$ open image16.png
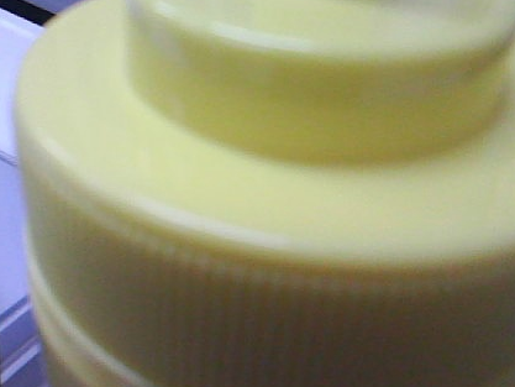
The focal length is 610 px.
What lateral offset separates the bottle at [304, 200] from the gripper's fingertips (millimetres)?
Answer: 8 millimetres right
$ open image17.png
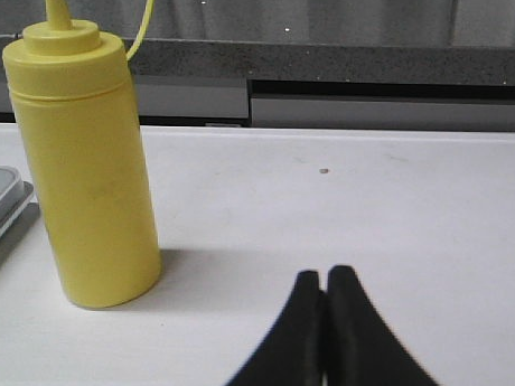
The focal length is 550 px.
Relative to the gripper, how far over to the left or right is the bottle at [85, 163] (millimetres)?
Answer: 135 millimetres left
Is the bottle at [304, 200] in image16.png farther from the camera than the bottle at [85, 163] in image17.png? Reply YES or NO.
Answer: NO
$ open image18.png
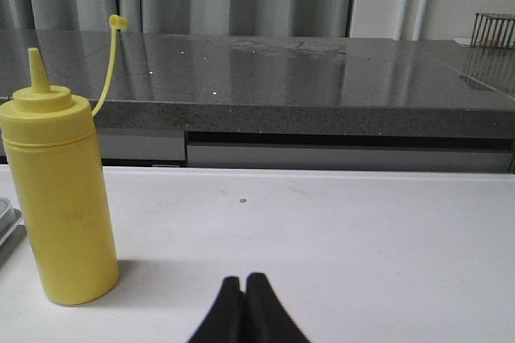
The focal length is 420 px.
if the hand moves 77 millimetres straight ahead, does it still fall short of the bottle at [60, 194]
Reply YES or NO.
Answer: YES
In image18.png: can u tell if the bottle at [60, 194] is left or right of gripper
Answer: left
